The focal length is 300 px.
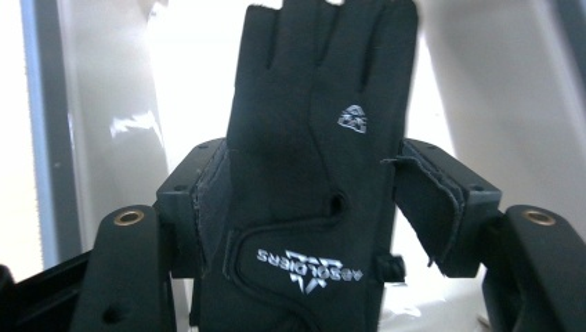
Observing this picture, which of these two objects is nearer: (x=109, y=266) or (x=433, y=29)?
(x=109, y=266)

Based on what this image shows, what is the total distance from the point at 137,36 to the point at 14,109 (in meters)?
0.09

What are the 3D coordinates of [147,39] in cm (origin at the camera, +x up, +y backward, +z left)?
(8.2, -19.4, 9.5)

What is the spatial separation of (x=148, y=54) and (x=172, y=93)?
0.097 feet

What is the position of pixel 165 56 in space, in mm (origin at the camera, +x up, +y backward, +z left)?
(71, -193, 83)

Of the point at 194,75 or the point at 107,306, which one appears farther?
the point at 194,75

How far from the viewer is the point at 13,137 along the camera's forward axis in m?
0.18

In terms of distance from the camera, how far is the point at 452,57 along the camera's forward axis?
0.656 ft

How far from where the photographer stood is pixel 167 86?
191 mm

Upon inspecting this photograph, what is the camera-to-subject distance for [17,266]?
0.553 ft

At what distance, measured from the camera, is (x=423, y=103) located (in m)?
0.20

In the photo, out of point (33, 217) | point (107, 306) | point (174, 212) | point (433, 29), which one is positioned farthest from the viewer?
point (433, 29)

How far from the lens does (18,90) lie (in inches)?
7.29

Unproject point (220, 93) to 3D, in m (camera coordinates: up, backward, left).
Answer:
(0.046, -0.191, 0.046)

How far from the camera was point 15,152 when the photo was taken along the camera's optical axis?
0.18m

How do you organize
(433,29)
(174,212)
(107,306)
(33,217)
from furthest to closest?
(433,29), (33,217), (174,212), (107,306)

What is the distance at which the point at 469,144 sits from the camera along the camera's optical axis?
0.20 meters

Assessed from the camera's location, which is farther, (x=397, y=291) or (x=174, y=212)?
(x=397, y=291)

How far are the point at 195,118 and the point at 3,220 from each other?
12.3cm

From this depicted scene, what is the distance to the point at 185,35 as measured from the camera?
0.642ft

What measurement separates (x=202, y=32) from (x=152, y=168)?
0.10 meters

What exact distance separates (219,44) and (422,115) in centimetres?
14.1

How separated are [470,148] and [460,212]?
0.15 meters
